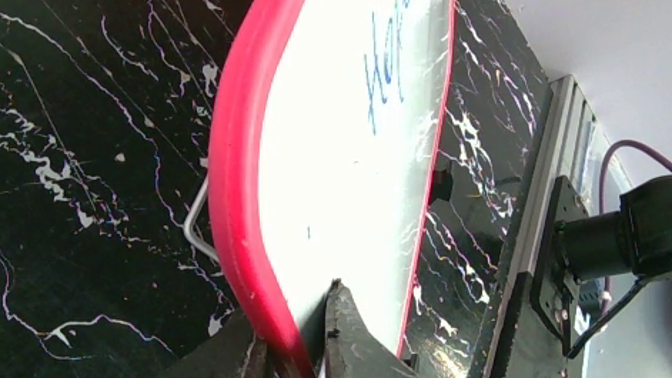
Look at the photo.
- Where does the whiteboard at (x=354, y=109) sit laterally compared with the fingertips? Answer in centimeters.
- right by 1.6 cm
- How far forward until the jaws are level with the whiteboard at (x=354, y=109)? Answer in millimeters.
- 38 mm
